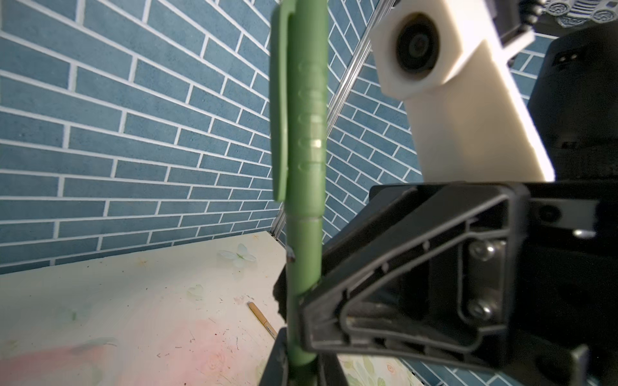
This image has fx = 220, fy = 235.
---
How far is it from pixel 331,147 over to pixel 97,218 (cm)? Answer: 67.5 cm
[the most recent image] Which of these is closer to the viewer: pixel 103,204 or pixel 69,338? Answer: pixel 69,338
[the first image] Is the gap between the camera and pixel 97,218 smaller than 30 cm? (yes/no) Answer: no
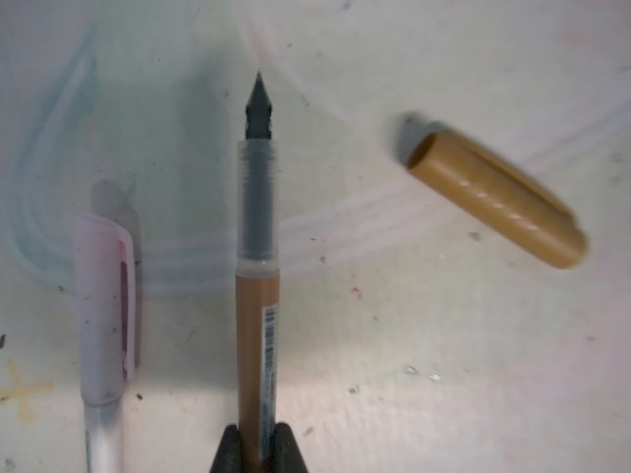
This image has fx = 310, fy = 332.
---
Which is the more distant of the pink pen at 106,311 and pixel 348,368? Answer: pixel 348,368
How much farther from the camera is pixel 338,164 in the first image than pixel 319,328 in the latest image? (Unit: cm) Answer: 68.5 cm
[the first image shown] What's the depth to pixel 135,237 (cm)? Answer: 49.3 cm
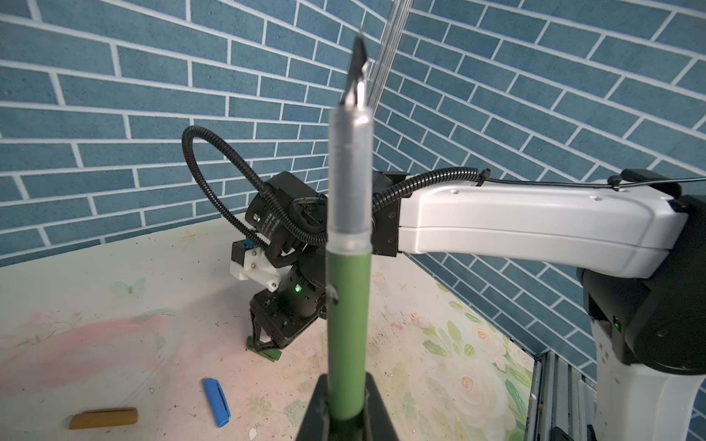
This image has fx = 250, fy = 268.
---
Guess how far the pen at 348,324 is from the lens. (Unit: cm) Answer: 6.3 cm
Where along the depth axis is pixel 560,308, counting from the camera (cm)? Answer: 57.8 cm
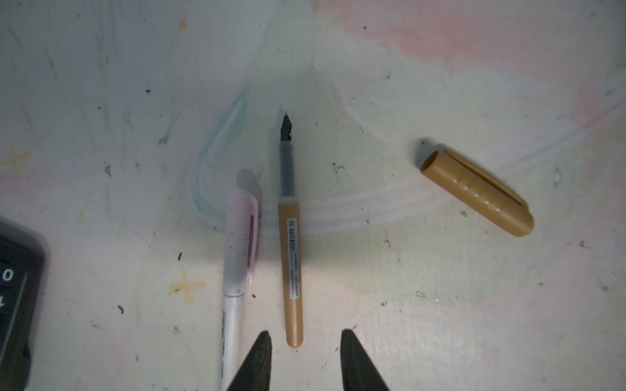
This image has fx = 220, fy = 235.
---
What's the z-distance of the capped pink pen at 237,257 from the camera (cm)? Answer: 12.7 cm
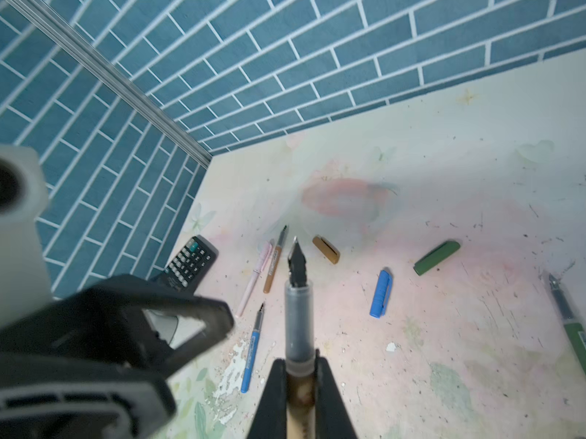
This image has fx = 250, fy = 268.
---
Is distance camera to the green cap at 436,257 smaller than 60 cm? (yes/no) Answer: yes
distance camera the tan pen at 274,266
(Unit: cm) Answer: 43.8 cm
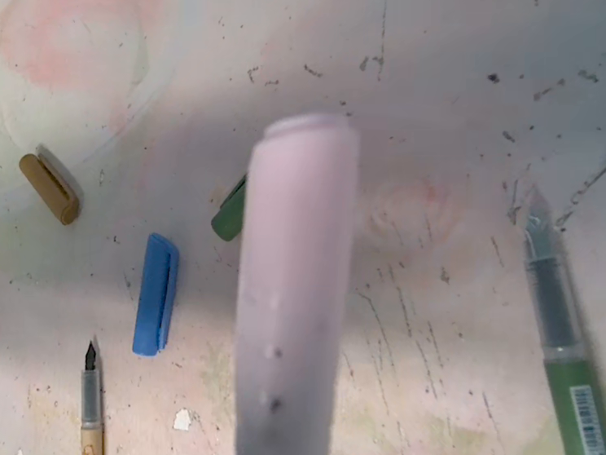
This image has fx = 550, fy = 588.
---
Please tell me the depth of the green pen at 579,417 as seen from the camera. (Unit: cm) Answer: 18.6 cm
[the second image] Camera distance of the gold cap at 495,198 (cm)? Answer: 10.2 cm
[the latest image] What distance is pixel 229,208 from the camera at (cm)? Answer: 25.1 cm
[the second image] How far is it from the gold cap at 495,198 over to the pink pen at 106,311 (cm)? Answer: 12.4 cm
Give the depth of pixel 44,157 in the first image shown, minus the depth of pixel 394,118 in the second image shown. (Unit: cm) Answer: 21.5 cm
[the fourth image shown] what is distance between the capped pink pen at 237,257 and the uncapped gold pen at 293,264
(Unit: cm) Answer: 3.3 cm
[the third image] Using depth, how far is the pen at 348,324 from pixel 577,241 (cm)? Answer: 20.1 cm
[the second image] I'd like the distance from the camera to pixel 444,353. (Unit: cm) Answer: 11.5 cm
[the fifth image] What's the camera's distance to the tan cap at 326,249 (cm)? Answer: 39.0 cm
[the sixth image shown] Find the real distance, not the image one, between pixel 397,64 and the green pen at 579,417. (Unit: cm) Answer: 12.8 cm
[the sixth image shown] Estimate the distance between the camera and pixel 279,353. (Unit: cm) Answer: 7.1 cm
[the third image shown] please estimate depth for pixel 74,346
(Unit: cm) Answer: 31.9 cm
